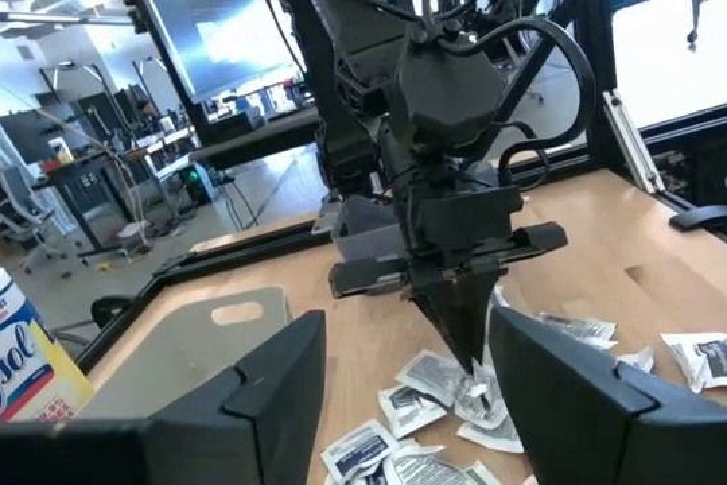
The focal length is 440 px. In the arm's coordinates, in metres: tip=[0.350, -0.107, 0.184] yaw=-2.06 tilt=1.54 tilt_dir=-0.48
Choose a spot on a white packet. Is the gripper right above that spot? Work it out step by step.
White packet: at (715, 357)
Where the gripper would land: below the image
Offset right in the image ≈ 0.181 m
Offset up in the image ≈ 0.142 m
Image right, in the arm's axes = (cos(yaw), sin(yaw)) = (cos(-2.06), sin(-2.06)) = (-0.470, -0.883)
Image up, in the arm's axes = (-sin(yaw), cos(yaw)) = (0.883, -0.470)
Move = offset right × image right + offset up × image up = 0.181 × (-0.470, -0.883) + 0.142 × (0.883, -0.470) = (0.040, -0.227) m
Goal = tip + move = (0.350, -0.107) + (0.040, -0.227) = (0.390, -0.334) m
Length of the move = √(0.040² + (-0.227)²) = 0.230 m
Lined up (within 0.02 m)? 0.230 ≥ 0.02, so no
